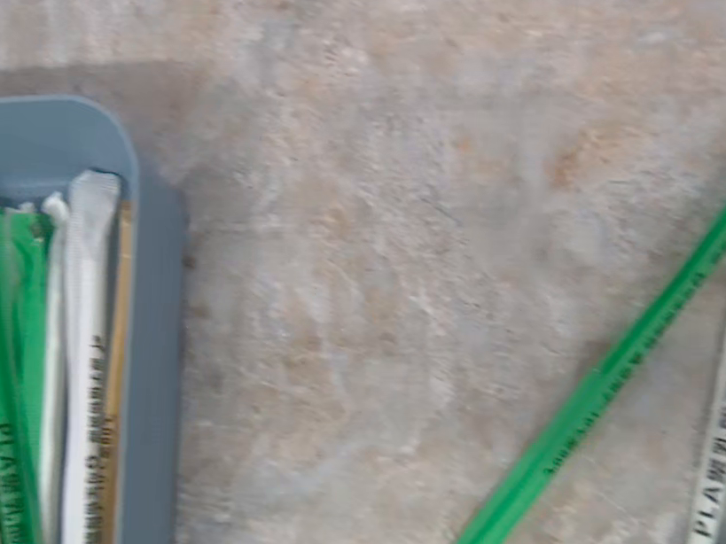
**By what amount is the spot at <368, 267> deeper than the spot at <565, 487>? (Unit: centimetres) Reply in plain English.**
Roughly 3cm farther from the camera.

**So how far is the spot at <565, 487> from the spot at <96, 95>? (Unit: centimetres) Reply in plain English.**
Just about 22cm.

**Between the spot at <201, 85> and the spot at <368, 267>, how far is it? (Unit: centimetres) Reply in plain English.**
They're about 9cm apart.

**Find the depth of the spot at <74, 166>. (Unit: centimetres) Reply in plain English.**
Roughly 23cm.

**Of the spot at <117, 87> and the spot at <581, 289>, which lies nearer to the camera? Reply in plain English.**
The spot at <581, 289>, it seems.

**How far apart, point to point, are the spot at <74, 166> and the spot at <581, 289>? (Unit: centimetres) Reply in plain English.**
About 18cm, straight-line.

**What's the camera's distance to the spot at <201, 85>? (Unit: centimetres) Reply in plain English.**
24cm, roughly.

